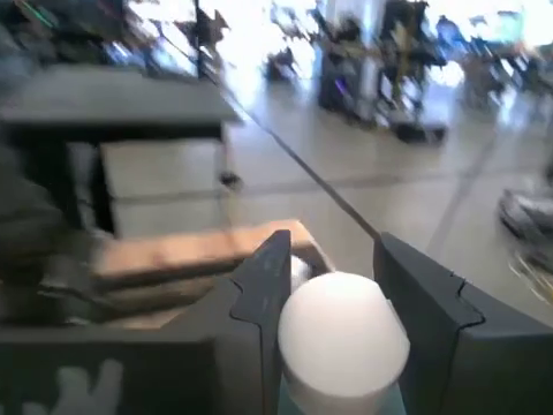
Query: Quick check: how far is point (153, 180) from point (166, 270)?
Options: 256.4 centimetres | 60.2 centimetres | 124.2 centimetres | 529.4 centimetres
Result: 256.4 centimetres
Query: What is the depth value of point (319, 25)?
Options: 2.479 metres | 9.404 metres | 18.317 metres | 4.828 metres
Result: 4.828 metres
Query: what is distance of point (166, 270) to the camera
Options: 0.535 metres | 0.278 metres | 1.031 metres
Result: 0.535 metres
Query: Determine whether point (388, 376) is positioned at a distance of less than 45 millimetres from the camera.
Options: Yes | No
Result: No
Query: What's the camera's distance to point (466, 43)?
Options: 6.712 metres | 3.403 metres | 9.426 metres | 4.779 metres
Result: 4.779 metres
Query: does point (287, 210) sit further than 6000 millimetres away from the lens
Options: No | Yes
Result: No
